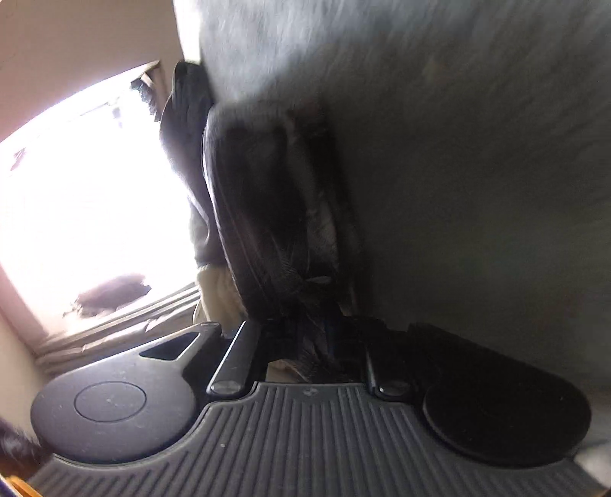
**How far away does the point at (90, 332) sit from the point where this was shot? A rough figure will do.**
Estimated at 159 cm.

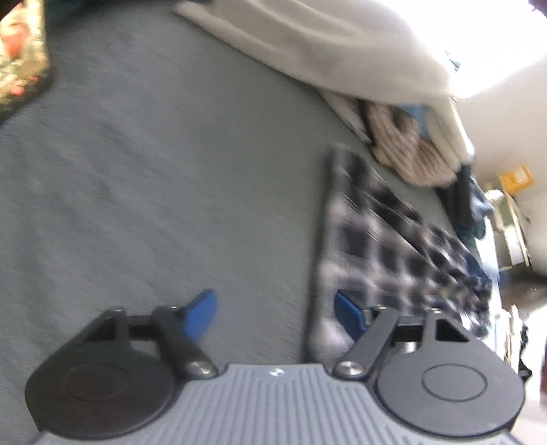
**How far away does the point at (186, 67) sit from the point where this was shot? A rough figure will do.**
Estimated at 19 cm.

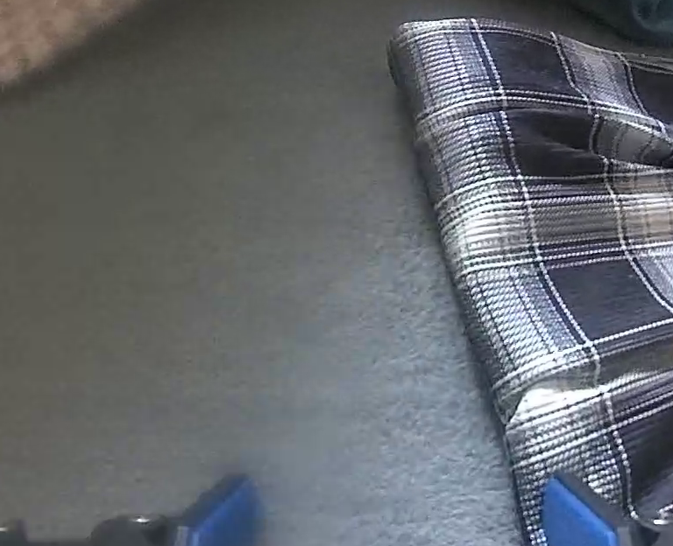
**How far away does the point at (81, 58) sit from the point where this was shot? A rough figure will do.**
Estimated at 22 cm.

